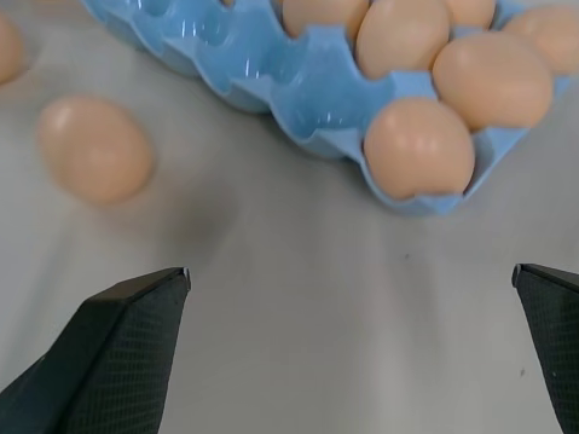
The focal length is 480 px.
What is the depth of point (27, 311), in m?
0.173
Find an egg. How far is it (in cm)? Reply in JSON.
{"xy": [93, 146], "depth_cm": 18.1}
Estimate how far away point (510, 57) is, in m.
0.189
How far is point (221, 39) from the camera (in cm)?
23.2
